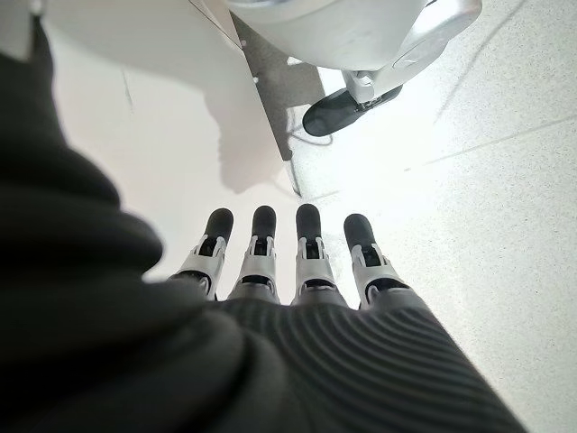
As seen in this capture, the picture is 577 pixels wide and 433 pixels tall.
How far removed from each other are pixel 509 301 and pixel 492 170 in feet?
0.944

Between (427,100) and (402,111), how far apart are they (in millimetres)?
47

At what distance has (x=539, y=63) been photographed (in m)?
0.465

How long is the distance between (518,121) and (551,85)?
0.255 ft

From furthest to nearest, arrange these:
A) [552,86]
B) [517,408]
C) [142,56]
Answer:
[517,408] > [552,86] > [142,56]

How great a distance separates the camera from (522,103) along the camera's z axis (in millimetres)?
487

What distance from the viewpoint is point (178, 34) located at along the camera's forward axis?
25.7cm

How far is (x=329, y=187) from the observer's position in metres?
0.607

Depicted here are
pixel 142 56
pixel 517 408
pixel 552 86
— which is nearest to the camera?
pixel 142 56

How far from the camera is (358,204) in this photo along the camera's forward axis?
0.601 meters

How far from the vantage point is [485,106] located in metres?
0.503

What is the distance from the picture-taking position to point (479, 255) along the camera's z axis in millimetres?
565

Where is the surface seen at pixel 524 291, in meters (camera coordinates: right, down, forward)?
(0.544, 0.154, 0.558)

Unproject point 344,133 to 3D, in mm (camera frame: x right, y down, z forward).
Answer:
(168, -182, 572)

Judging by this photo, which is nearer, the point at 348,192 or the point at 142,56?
the point at 142,56

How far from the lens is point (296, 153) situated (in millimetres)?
607

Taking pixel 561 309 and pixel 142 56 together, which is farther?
pixel 561 309

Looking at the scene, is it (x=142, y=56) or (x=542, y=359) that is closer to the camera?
(x=142, y=56)

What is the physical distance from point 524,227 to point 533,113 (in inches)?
8.62

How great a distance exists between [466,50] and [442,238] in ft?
1.186

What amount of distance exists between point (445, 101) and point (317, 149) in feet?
0.834

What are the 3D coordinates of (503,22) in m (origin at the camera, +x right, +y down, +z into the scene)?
(0.424, -0.351, 0.465)

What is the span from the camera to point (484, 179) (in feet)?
1.744
